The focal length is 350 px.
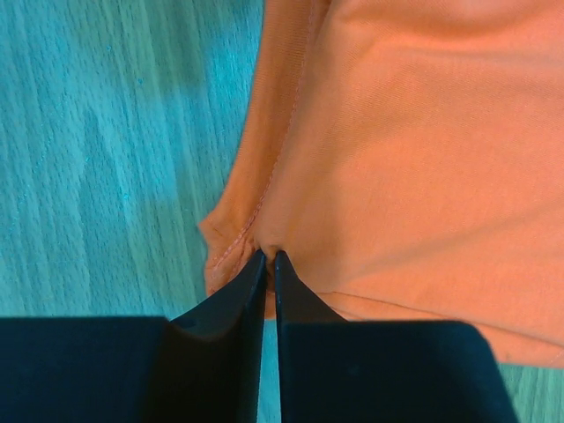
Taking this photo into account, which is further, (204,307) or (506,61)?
(506,61)

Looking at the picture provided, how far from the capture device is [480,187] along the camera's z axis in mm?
156

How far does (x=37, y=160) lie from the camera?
134 mm

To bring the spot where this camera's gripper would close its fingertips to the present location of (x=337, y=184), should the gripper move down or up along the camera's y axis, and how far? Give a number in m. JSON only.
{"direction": "up", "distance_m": 0.030}

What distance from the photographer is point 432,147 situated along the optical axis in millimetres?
152

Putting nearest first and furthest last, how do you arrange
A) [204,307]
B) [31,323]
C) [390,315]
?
[31,323], [204,307], [390,315]

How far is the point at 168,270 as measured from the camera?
0.151 meters

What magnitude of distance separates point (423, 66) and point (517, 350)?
0.484ft

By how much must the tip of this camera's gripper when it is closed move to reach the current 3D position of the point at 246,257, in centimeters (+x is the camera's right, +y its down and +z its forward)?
(-1.1, 0.2, 0.2)

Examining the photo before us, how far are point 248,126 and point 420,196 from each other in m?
0.082

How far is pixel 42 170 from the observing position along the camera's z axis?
13.5 centimetres

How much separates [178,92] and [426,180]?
0.370ft

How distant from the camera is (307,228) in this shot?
0.152m

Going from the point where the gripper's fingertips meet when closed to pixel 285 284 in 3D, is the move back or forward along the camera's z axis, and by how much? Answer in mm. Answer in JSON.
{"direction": "back", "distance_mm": 46}

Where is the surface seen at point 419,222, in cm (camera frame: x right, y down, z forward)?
(6.1, 0.3, 15.5)

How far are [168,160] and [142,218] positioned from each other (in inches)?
1.07

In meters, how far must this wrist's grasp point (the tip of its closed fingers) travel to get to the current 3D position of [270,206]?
0.020

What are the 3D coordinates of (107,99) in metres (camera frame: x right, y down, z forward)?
(-0.070, -0.047, 0.136)

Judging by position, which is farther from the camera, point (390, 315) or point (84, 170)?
point (390, 315)

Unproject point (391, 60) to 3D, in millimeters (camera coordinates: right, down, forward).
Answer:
(44, -65, 142)

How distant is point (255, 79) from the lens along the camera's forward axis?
144 millimetres

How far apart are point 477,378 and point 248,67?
5.54 inches

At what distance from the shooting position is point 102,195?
14.1cm

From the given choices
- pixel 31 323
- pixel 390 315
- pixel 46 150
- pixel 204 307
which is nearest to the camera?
pixel 31 323

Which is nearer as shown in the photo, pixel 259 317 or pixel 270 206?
pixel 259 317

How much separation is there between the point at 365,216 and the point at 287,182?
0.037 metres

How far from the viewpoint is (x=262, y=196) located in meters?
0.152
